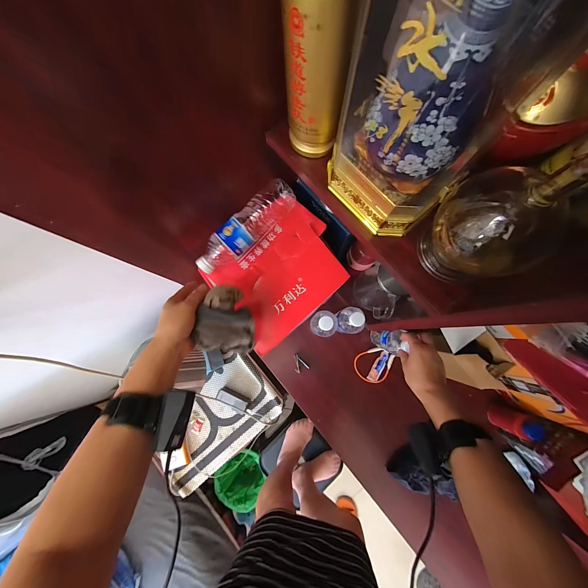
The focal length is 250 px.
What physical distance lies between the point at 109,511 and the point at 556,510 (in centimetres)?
89.7

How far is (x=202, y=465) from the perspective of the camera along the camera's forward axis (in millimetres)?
1003

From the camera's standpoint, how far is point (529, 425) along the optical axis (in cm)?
63.2

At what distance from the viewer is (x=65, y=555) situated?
0.225 meters

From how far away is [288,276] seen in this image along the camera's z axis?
0.506 meters

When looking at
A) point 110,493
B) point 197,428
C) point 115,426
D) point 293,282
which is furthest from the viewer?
point 197,428

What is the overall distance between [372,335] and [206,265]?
1.658 feet

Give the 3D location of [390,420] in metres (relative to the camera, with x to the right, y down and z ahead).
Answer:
(0.278, 0.363, 0.727)

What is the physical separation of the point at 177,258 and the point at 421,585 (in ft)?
6.104

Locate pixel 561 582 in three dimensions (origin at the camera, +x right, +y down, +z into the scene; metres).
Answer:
(0.237, 0.256, 0.224)

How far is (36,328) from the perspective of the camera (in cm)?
56.5

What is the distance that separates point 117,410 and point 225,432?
0.837 m

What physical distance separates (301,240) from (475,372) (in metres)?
0.429

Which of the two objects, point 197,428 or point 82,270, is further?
point 197,428

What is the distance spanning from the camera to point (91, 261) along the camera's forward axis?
66.5 centimetres

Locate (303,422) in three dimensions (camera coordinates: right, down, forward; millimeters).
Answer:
(37, 530, 1041)

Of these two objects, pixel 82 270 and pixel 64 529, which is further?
pixel 82 270

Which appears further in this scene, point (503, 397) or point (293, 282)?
point (503, 397)

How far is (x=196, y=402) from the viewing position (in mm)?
1038

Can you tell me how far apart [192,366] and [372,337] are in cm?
56.2

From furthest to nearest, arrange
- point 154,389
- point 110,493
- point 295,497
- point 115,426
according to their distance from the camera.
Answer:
point 295,497
point 154,389
point 115,426
point 110,493

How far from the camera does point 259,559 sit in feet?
1.570

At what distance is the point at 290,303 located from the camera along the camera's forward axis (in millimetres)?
512
